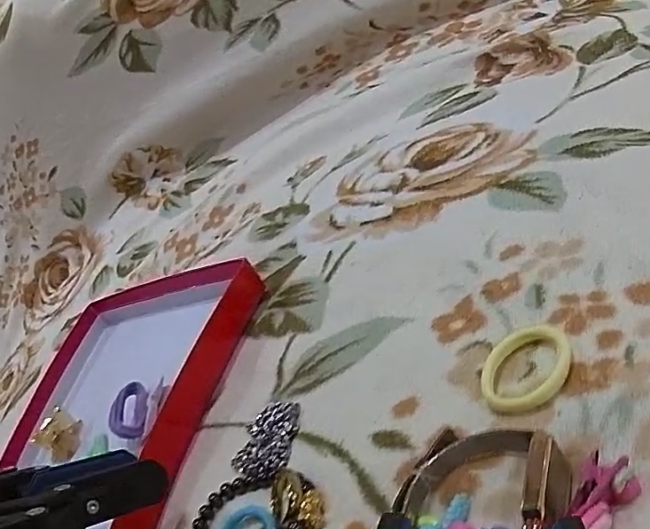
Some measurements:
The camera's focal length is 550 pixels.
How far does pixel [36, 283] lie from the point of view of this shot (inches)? 27.8 in.
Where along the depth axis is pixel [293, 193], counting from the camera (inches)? 17.8 in.
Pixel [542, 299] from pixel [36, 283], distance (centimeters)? 70.4 cm.
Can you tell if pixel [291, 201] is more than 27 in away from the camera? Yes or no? No.
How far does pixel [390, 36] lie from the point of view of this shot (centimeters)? 54.5 cm.
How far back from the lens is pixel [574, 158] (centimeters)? 28.4 cm.
